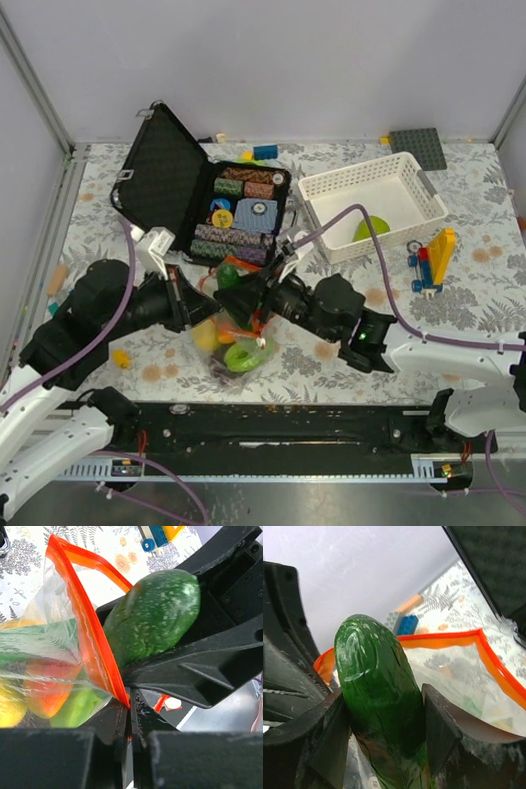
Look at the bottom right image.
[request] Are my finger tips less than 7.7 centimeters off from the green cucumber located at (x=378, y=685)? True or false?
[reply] true
